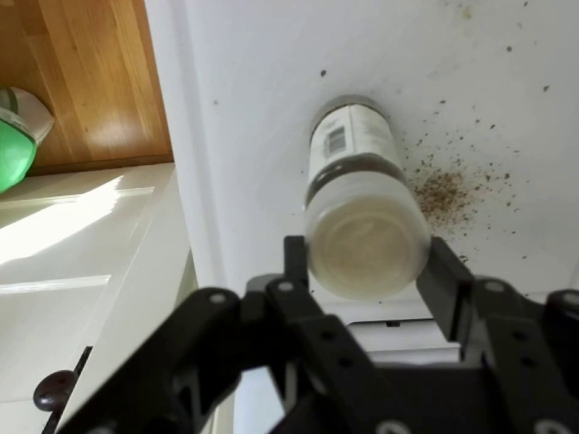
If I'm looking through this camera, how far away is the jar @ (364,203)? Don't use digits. fifteen centimetres
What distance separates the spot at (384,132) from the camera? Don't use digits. twenty-two centimetres
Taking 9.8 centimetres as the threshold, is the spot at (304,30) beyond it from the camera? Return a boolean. true
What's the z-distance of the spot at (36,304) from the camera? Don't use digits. eighty-three centimetres
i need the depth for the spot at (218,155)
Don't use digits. twenty-six centimetres
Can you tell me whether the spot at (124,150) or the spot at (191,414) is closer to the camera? the spot at (191,414)
